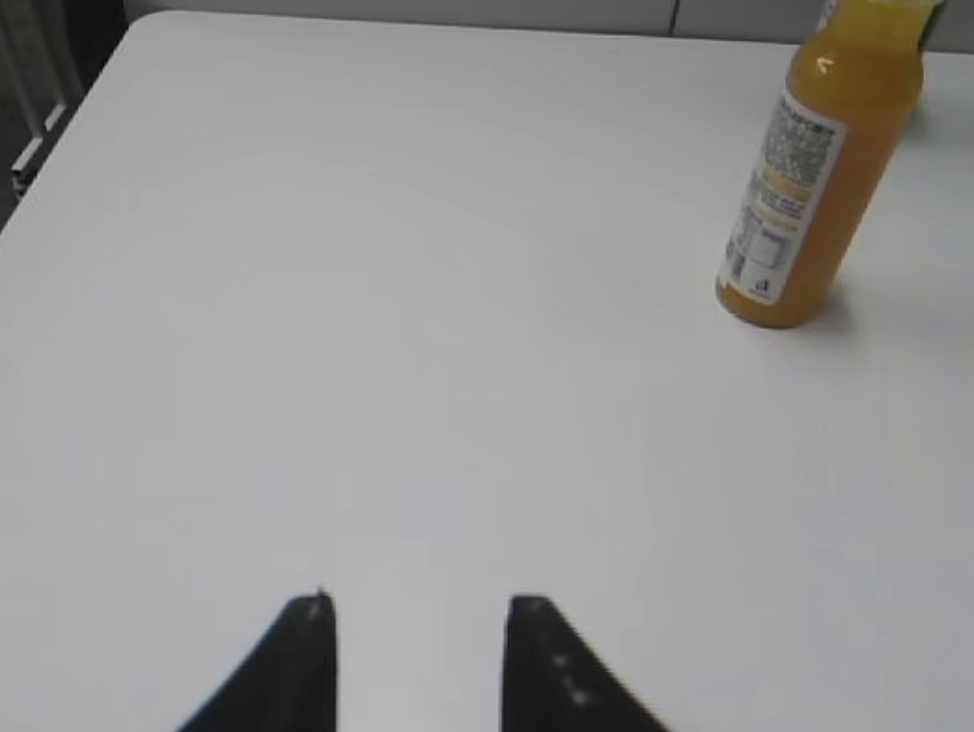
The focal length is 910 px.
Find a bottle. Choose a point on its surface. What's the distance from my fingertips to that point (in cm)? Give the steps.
Where the fingertips would meet: pixel (419, 670), depth: about 12.0 cm
Bottle: pixel (855, 75), depth: about 37.3 cm
Ahead = object depth - fingertip depth = 37.3 - 12.0 = 25.3 cm
Right of the fingertips: about 18.0 cm
Down from the fingertips: about -17.2 cm
Straight-line distance = sqrt(ahead^2 + right^2 + down^2) = sqrt(25.3^2 + 18.0^2 + (-17.2)^2) = 35.5 cm
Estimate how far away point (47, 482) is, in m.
0.43
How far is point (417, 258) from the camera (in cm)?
52.3
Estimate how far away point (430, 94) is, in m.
0.63
